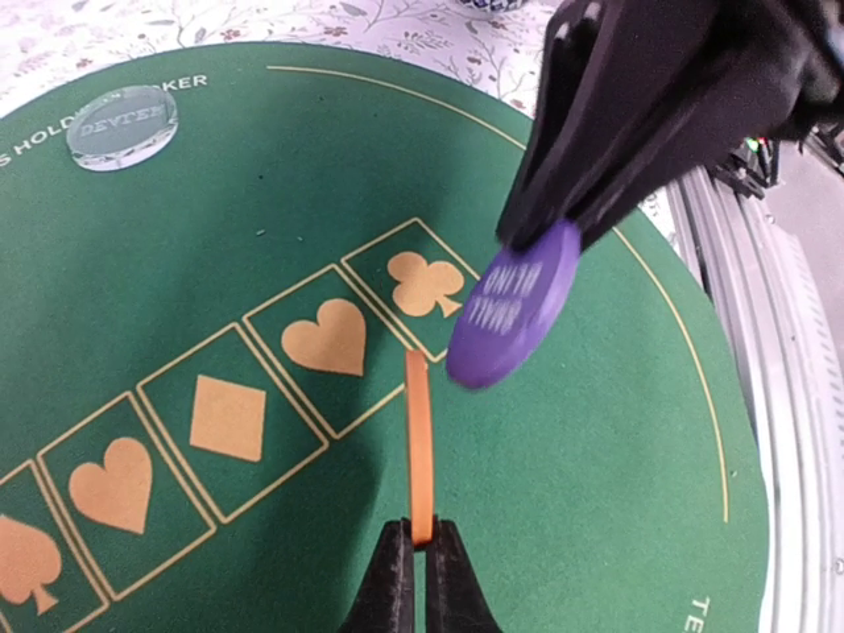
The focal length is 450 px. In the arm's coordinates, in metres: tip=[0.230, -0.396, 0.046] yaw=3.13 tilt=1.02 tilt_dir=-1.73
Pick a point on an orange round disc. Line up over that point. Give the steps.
Orange round disc: pixel (420, 429)
Spot straight below the gripper: (391, 544)
Offset right in the image ~ -0.004 m
Offset up in the image ~ 0.021 m
Image right, in the arm's axes = (cos(yaw), sin(yaw)) = (cos(3.13), sin(3.13)) = (-1.000, 0.012)
Image up, in the arm's axes = (-sin(yaw), cos(yaw)) = (-0.012, -1.000)
Move = offset right * image right + offset up * image up = -0.004 * (-1.000, 0.012) + 0.021 * (-0.012, -1.000) = (0.004, -0.021) m
New position = tip + move = (0.230, -0.396) + (0.004, -0.021) = (0.234, -0.417) m
Length of the move = sqrt(0.004**2 + (-0.021)**2) = 0.021 m
Lined up to begin with (within 0.02 m)? 0.021 >= 0.02, so no
